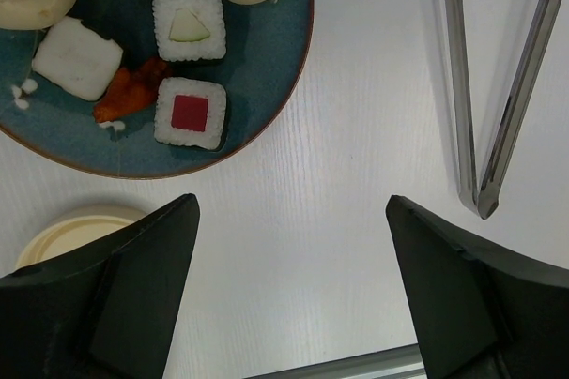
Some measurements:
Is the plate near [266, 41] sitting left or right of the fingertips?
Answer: Left
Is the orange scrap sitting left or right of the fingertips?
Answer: Left
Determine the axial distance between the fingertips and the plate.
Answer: 0.131 metres
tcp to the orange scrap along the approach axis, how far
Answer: 0.087 metres
